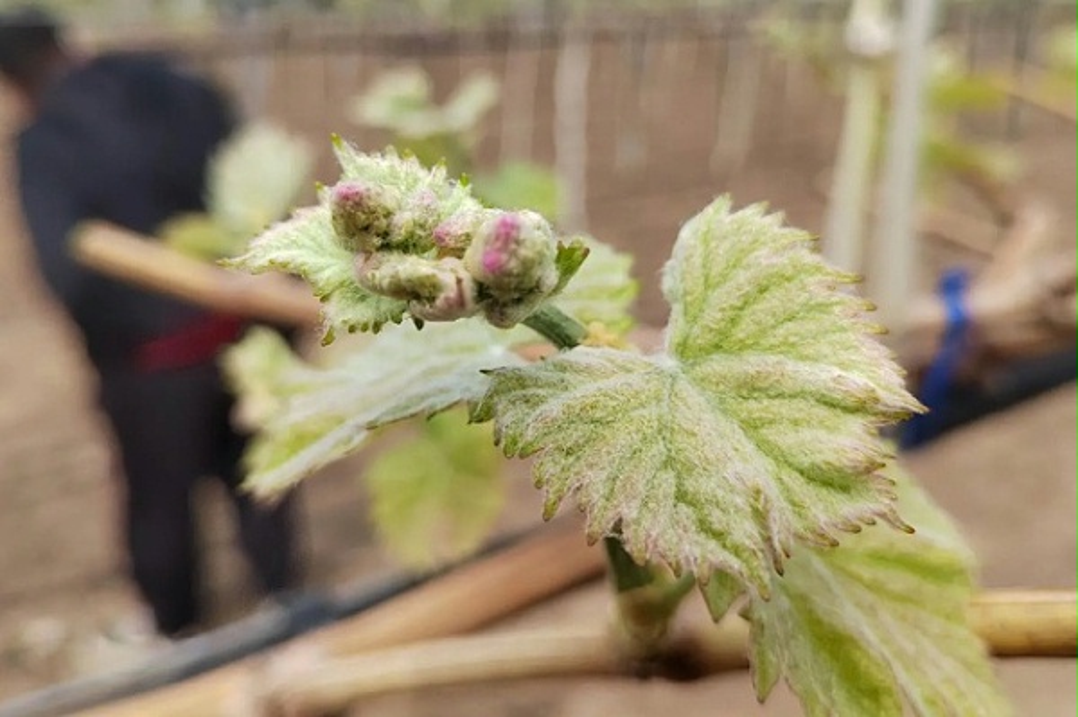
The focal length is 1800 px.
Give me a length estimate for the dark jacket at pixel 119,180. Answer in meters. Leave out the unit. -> 0.806
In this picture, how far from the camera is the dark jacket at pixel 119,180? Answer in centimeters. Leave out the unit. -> 465.8
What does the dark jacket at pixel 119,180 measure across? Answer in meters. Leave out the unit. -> 0.484
